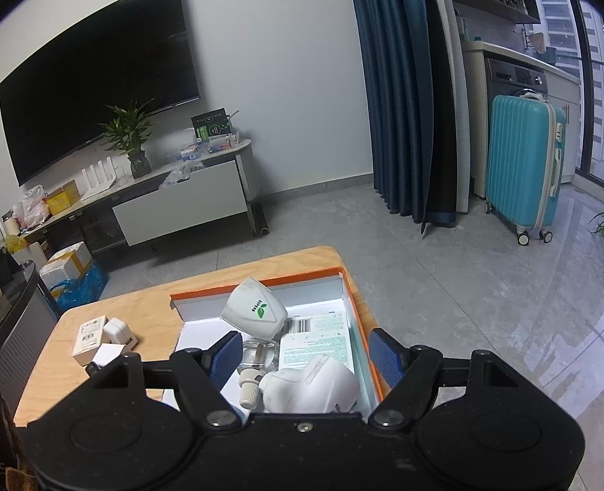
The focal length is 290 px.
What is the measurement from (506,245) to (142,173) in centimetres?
174.4

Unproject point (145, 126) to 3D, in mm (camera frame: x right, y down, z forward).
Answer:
(-769, -603, 1180)

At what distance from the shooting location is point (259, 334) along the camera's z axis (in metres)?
0.272

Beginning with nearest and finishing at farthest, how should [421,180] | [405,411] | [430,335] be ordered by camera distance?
[405,411] → [430,335] → [421,180]

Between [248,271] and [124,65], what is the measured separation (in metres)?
1.458

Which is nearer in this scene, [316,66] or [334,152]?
[316,66]

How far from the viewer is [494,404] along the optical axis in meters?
0.050

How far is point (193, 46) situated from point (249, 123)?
570mm

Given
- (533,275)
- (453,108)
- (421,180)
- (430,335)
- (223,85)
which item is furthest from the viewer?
(223,85)

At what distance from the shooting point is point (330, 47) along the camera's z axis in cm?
129.7

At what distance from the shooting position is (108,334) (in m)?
0.319

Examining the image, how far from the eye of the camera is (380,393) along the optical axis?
0.647ft

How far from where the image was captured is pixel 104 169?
1.330m

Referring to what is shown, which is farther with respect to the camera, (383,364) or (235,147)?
(235,147)

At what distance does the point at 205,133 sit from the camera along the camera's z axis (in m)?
1.374

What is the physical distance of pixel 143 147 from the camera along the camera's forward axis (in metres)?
1.389

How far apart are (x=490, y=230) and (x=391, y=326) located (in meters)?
0.778

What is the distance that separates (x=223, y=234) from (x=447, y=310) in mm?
1153

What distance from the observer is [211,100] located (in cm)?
136.4

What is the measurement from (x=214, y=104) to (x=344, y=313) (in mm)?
1471

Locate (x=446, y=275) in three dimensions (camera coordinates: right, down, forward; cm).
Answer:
(52.0, 9.9, 93.7)

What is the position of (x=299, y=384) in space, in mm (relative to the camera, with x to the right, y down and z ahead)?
(-2, 93, 176)

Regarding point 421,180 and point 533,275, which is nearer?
point 533,275
